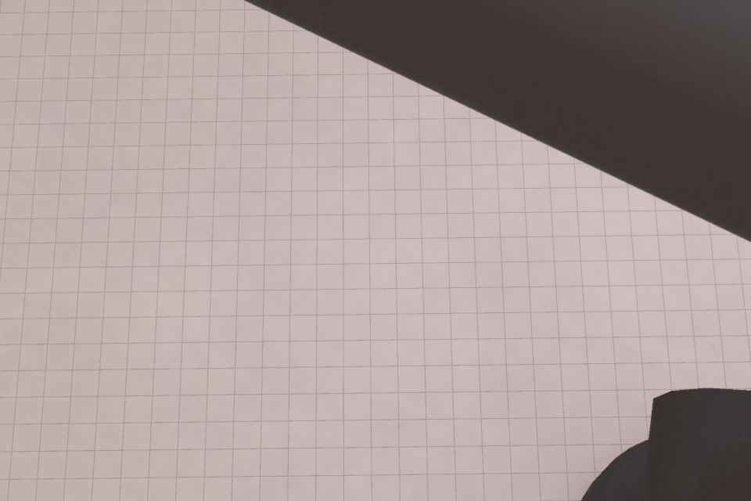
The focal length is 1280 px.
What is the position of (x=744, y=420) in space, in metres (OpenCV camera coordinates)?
(0.121, 0.056, 0.422)

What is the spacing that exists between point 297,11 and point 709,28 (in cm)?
9.3

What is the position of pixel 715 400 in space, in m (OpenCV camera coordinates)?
(0.113, 0.050, 0.429)

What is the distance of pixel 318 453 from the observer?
0.558 meters

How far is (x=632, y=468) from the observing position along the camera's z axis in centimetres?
52.0

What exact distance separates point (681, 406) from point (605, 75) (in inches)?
8.57

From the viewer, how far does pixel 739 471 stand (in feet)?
1.287

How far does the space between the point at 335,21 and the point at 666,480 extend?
224 millimetres

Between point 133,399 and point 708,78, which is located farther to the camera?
point 133,399

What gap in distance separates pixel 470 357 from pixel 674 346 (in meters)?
0.091

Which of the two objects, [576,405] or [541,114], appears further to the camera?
[576,405]

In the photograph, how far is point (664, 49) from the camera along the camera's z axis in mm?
241

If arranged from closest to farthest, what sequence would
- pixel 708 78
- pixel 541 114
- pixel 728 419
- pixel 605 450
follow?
pixel 708 78 < pixel 541 114 < pixel 728 419 < pixel 605 450

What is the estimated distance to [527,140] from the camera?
60.7 centimetres

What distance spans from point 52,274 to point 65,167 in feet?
0.173

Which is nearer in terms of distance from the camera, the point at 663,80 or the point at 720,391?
the point at 663,80

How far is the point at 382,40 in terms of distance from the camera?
0.275 metres

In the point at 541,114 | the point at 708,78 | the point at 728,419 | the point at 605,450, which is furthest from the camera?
the point at 605,450

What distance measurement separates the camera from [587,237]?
0.591 meters

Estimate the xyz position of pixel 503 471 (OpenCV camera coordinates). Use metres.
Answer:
(0.055, 0.096, 0.555)

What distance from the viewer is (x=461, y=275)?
1.919 ft

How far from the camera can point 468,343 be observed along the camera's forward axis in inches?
22.61

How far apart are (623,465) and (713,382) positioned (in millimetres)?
74
